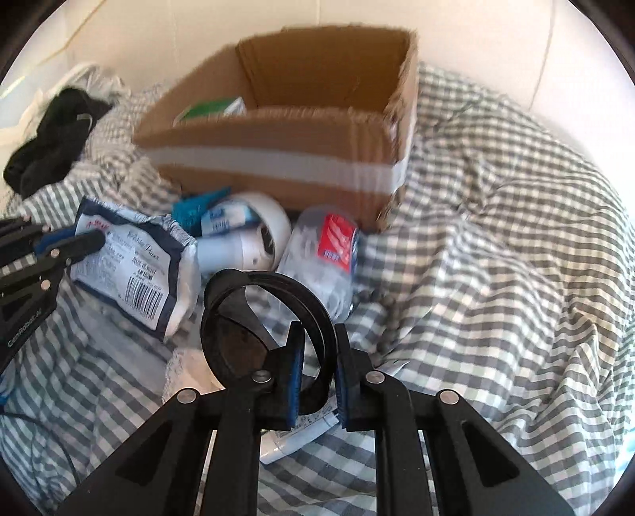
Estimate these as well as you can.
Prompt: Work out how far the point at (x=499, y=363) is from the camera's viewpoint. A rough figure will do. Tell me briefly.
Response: Depth: 136 millimeters.

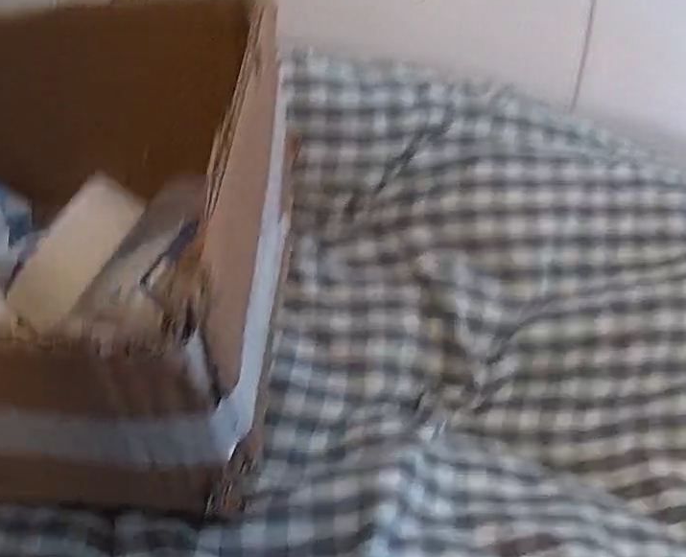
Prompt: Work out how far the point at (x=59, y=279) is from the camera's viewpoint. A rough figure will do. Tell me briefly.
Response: Depth: 245 millimeters.

